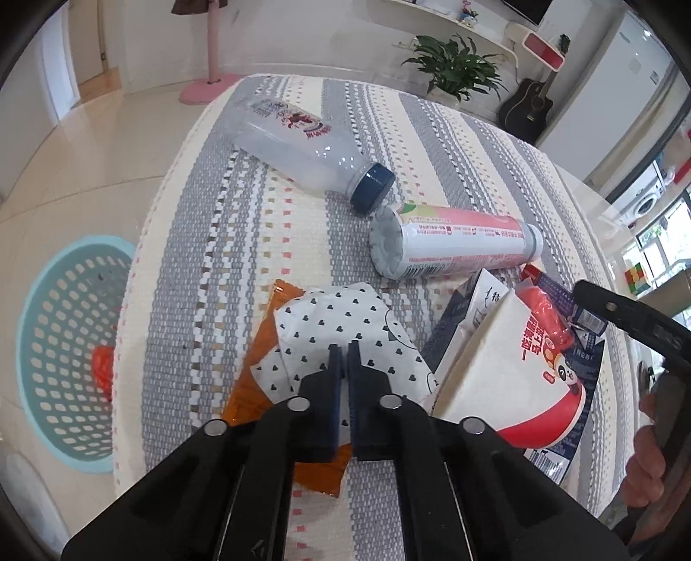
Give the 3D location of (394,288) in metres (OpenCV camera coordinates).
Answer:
(0.034, 0.002, 0.183)

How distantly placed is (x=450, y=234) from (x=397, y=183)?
10.3 centimetres

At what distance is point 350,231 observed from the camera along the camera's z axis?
19.7cm

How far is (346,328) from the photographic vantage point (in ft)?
0.439

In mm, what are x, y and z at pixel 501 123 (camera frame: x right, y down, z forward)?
(1111, -1159, 1404)

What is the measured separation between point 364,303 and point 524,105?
2.038m

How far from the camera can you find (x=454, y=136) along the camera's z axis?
31.7cm

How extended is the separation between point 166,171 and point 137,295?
0.781 m

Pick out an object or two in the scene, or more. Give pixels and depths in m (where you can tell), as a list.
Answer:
- basket (65, 345)
- striped rug (207, 242): 0.167 m
- heart-print wrapper (341, 319): 0.136 m
- orange packet (249, 392): 0.124 m

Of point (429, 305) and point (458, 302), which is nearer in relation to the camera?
point (458, 302)

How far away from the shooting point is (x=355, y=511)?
113mm

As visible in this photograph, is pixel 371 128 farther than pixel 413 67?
No

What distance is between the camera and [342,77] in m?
1.183

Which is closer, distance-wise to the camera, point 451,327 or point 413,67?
point 451,327

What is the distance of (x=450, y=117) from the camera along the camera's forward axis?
347 millimetres

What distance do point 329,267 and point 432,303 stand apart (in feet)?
0.252

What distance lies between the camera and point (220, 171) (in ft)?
0.645

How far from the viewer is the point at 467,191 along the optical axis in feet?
0.851
